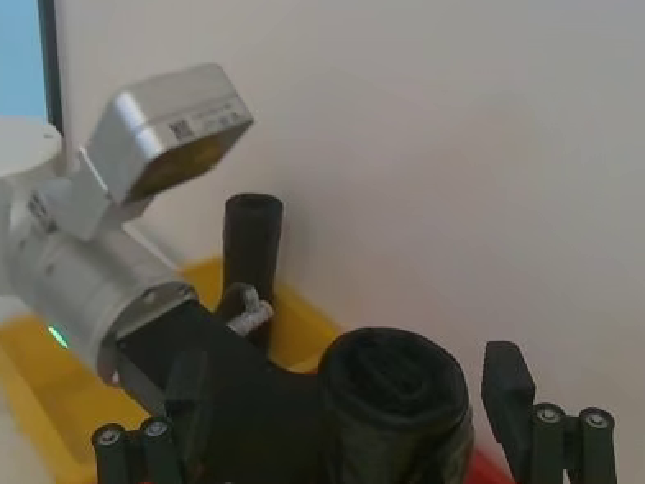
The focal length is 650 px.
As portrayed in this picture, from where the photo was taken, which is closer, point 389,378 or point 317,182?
point 389,378

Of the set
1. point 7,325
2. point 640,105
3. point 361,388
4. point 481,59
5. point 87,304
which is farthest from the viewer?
point 7,325

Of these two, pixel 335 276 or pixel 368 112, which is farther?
pixel 335 276

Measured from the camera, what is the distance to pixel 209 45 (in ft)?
1.971

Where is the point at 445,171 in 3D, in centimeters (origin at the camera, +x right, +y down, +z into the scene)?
(8.1, -4.6, 42.4)

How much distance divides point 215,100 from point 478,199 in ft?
0.821

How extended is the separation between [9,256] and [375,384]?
20.4 cm

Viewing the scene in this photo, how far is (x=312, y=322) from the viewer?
1.815ft

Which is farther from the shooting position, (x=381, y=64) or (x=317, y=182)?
(x=317, y=182)

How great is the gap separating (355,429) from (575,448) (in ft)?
0.180

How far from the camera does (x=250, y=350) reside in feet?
0.875

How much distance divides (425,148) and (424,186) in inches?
1.03

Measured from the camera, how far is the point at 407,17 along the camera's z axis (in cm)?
41.8

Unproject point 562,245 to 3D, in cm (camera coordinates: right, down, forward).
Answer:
(13.8, 0.2, 37.1)

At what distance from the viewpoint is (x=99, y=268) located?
10.95 inches

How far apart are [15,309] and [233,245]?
25.0 centimetres

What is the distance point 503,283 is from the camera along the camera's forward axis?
41.0 cm

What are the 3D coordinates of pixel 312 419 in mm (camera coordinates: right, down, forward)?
(-3, 63, 229)

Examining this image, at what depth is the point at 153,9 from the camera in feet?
2.165

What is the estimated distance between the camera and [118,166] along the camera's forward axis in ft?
0.647

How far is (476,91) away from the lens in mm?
391

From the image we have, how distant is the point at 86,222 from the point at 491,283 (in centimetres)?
26.5

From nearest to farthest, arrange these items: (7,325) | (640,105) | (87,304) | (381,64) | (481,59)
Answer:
(87,304) → (640,105) → (481,59) → (381,64) → (7,325)
